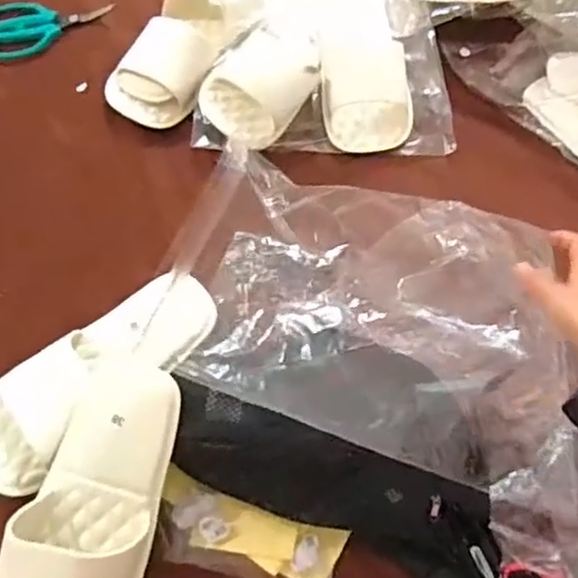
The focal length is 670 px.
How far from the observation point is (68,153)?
0.728 meters

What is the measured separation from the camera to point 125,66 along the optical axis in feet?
2.379

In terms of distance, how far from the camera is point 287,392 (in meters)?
0.523

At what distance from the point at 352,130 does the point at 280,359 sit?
31.0 cm

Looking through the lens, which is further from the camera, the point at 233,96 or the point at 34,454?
the point at 233,96

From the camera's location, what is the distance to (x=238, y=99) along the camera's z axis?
27.82 inches

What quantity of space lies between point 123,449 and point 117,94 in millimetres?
396

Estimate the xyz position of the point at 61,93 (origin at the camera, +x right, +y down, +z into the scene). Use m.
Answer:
(-0.256, -0.220, 0.745)

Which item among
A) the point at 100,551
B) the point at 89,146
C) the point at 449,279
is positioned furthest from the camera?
the point at 89,146

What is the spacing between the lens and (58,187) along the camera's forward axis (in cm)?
72.2

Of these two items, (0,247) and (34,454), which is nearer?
(34,454)

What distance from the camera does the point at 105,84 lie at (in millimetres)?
733

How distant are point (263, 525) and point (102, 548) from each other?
5.01 inches

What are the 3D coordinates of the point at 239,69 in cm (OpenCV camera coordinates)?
(-5.3, -23.2, 70.3)

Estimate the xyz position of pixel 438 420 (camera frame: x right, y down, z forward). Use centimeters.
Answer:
(11.7, 10.2, 53.7)

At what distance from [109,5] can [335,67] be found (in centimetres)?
28.7

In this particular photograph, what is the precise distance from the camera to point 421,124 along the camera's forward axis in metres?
0.743

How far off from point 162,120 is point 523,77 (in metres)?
0.411

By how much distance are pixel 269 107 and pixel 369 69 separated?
0.428ft

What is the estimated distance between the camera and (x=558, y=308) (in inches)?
20.83

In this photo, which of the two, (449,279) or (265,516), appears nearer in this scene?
(265,516)

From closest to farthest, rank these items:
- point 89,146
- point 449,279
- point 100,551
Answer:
1. point 100,551
2. point 449,279
3. point 89,146

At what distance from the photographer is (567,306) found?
52.5cm
